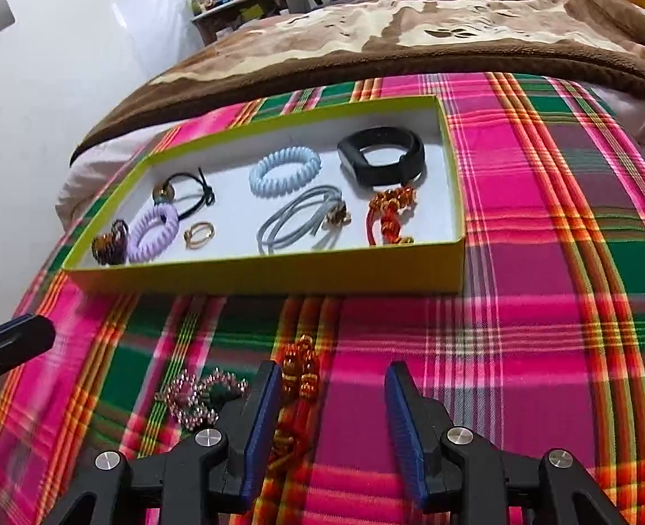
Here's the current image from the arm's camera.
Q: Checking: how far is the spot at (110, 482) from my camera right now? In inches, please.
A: 2.1 in.
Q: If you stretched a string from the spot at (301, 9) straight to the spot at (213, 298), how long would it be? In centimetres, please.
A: 242.1 cm.
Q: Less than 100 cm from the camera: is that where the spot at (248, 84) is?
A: Yes.
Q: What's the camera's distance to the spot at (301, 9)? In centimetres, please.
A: 187.0 cm.
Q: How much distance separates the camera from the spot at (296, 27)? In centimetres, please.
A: 108.3 cm.
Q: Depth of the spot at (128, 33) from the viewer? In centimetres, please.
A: 141.3 cm.
